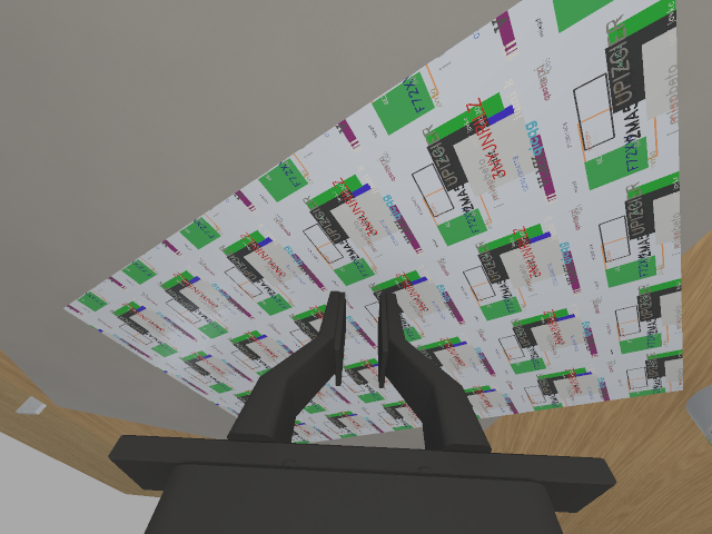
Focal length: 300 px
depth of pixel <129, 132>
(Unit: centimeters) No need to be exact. approx. 11 cm
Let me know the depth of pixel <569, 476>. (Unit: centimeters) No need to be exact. approx. 8 cm
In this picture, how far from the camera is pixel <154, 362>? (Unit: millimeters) approx. 217 mm
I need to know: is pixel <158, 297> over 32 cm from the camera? no
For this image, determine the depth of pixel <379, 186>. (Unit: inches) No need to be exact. approx. 4 in
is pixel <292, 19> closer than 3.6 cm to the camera no
